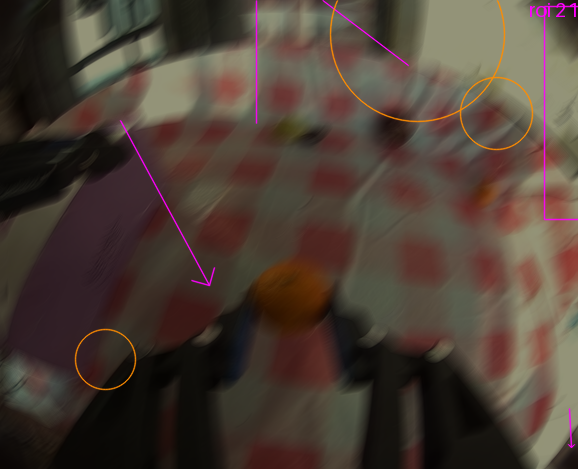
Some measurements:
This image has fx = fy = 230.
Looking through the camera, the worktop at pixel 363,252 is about 229 millimetres away.
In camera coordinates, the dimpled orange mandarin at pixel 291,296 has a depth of 93 millimetres.
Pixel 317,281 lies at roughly 100 millimetres from the camera.
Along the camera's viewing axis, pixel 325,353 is 168 millimetres out.
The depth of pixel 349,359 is 66 millimetres.
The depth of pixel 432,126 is 348 millimetres.
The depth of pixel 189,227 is 253 millimetres.
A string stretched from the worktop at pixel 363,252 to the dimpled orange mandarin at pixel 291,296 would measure 156 millimetres.
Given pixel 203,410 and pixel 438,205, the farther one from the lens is pixel 438,205.
